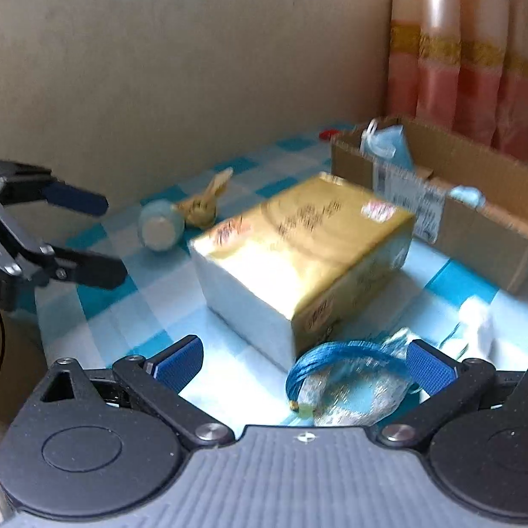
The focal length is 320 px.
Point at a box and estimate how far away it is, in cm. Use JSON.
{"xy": [287, 269], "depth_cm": 17.4}
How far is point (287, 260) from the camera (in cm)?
17.9
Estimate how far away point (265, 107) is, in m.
0.436
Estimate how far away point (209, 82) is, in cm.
35.1
